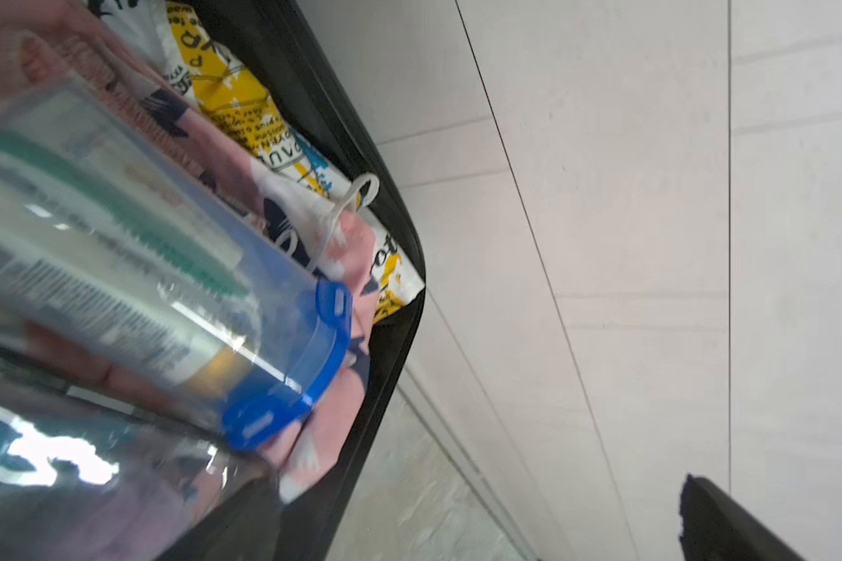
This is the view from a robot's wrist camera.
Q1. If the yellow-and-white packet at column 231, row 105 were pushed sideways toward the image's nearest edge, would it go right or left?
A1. Left

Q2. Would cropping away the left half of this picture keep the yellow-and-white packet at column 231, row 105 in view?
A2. No

